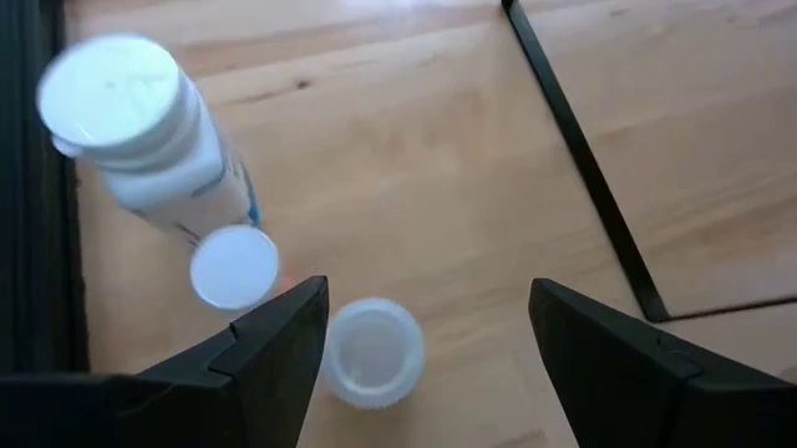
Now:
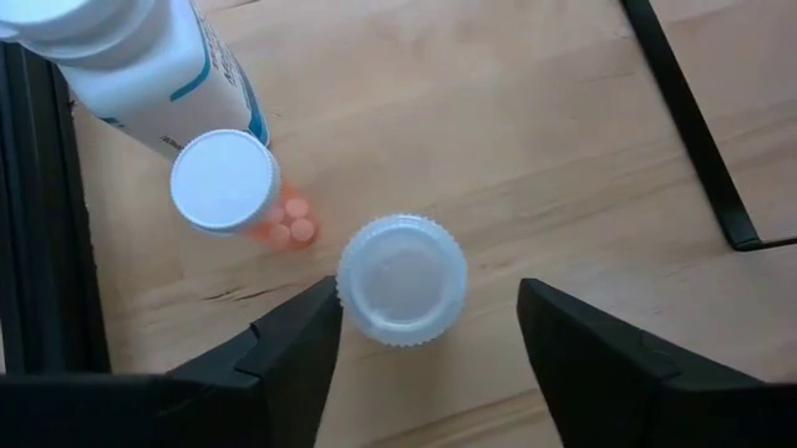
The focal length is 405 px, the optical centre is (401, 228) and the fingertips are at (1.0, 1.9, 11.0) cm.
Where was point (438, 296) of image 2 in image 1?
[400, 366]
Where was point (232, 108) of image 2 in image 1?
[237, 200]
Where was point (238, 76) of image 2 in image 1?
[241, 172]
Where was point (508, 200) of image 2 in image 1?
[465, 279]
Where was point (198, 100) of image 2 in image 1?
[213, 195]
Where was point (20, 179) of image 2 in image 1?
[26, 254]
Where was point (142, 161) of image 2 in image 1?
[142, 236]
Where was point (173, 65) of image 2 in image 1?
[197, 170]
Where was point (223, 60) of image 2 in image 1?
[233, 162]
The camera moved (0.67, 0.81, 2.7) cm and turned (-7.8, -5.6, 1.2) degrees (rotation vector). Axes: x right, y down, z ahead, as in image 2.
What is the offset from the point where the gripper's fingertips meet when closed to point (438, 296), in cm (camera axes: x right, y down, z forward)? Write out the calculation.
Match in image 1: (400, 366)
Lens distortion: small
With the camera's turn undone = (400, 366) rotated by (7.8, 5.6, -1.2) degrees = (441, 307)
Parallax in y = 307 - 296 = 11 px
Pixels from centre = 307 - 228 = 79 px
Depth = (focal length * move down - pixels from centre * move ahead) / parallax = (405 * 0.81 - 79 * 2.7) / 11 = (328.05 - 213.3) / 11 = 114.75 / 11 = 10.4 cm
Right of the camera = (x - centre x) * depth / focal length = (438 - 401) * 10.4 / 405 = 1.0 cm
Down from the camera = (y - centre y) * depth / focal length = (296 - 228) * 10.4 / 405 = 1.7 cm
From the fingertips = (right, down, depth) - fingertips = (1.0, 1.7, 10.4) - (1.0, 1.9, 11.0) = (0.0, -0.2, -0.6) cm
If I closed now, would that point be between the fingertips? yes
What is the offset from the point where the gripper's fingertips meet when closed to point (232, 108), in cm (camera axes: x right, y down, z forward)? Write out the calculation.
Match in image 1: (237, 200)
Lens distortion: small
With the camera's turn undone = (237, 200) rotated by (7.8, 5.6, -1.2) degrees = (278, 149)
Parallax in x = 278 - 232 = 46 px
Pixels from centre = 278 - 401 = -123 px
Depth = (focal length * move right - pixels from centre * move ahead) / parallax = (405 * 0.67 - (-123) * 2.7) / 46 = (271.35 - (-332.1)) / 46 = 603.45 / 46 = 13.1 cm
Right of the camera = (x - centre x) * depth / focal length = (232 - 401) * 13.1 / 405 = -5.5 cm
Down from the camera = (y - centre y) * depth / focal length = (108 - 228) * 13.1 / 405 = -3.9 cm
From the fingertips = (right, down, depth) - fingertips = (-5.5, -3.9, 13.1) - (1.0, 1.9, 11.0) = (-6.5, -5.8, 2.1) cm
If I closed now, would that point be between the fingertips? no
